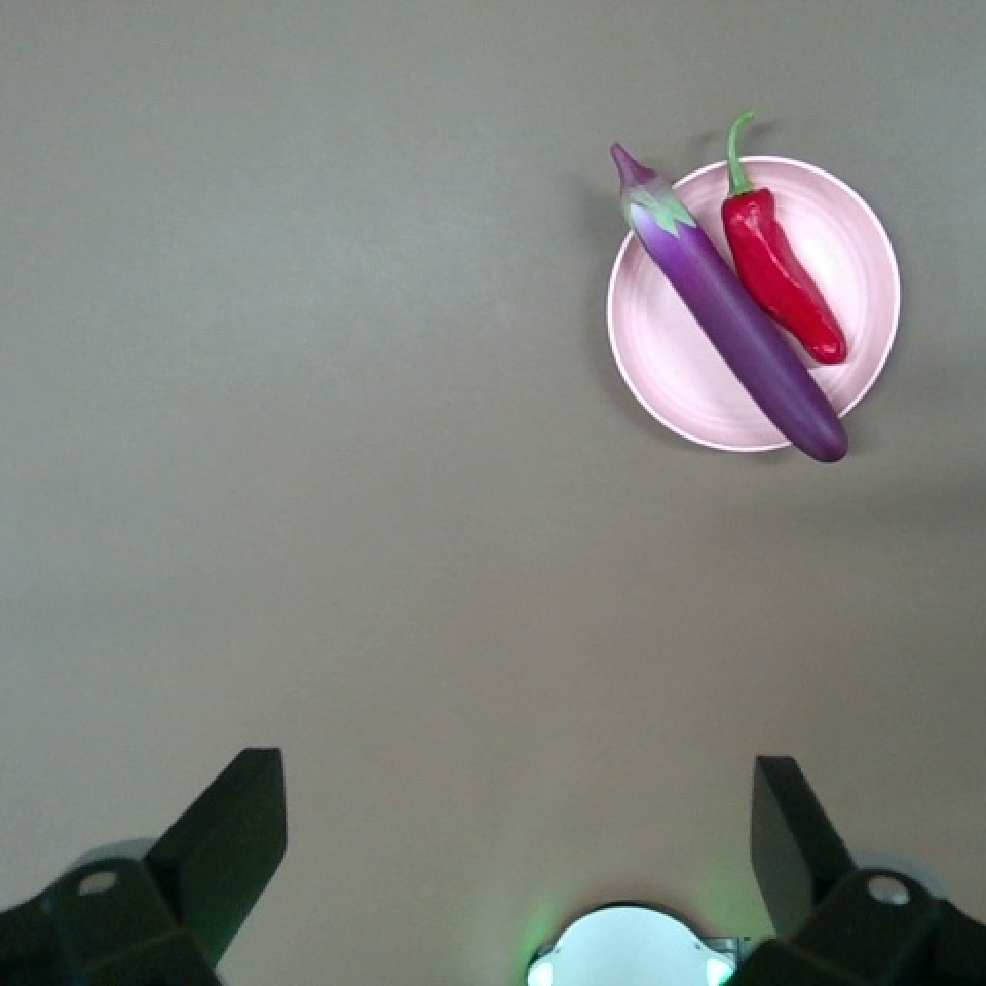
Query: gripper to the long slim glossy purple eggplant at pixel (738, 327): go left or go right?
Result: right
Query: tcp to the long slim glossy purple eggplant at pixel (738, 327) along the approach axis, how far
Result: 37.4 centimetres
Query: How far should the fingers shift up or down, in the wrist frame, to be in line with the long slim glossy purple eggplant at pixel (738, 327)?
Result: 14.5 centimetres up
